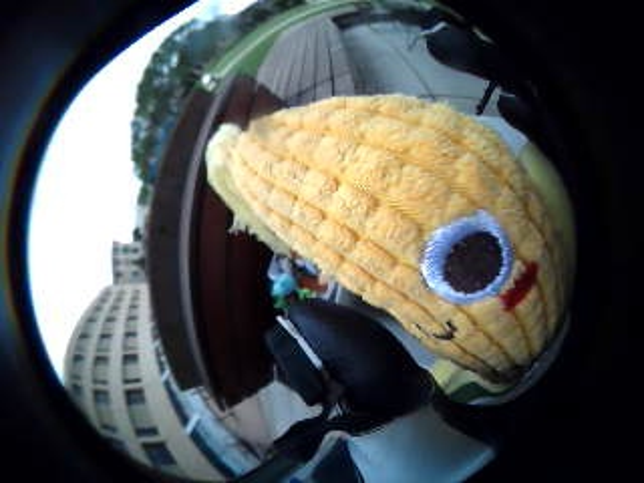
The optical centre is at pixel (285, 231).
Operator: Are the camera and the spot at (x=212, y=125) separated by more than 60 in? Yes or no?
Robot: No
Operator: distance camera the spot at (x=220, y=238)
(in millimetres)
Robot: 848
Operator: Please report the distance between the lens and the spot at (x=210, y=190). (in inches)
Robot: 32.2
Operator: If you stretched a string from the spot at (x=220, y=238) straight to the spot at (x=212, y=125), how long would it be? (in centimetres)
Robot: 83.1
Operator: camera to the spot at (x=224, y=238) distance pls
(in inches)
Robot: 33.9
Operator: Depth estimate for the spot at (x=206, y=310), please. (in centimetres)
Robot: 76.7
